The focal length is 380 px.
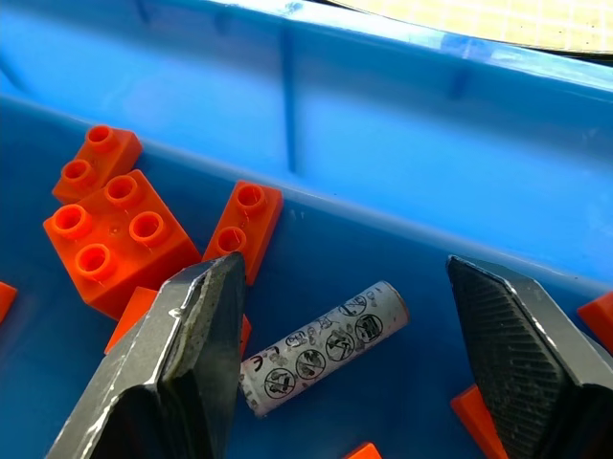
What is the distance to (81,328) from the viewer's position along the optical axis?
11.1cm

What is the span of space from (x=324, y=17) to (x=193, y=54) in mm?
40

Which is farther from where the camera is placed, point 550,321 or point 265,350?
point 265,350

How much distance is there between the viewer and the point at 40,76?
0.460 ft

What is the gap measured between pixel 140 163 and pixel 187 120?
0.089ft

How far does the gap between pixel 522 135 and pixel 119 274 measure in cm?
10.7

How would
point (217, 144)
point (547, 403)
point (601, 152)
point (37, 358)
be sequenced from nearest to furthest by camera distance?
point (547, 403)
point (601, 152)
point (37, 358)
point (217, 144)

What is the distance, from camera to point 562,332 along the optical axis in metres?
0.06

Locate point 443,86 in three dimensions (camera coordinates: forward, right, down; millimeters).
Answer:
(84, 32, -32)

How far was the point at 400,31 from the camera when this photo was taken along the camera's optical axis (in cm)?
8.1

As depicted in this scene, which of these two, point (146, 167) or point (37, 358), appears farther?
point (146, 167)

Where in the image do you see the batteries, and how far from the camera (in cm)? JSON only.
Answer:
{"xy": [327, 347], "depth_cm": 9.7}

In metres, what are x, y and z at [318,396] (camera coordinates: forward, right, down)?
(0.102, 0.005, 0.045)

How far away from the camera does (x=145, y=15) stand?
0.324ft

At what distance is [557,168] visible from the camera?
9.0 cm

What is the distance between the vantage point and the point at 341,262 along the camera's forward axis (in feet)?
0.39

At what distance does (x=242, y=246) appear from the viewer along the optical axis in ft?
0.36

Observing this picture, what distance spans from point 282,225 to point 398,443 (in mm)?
72
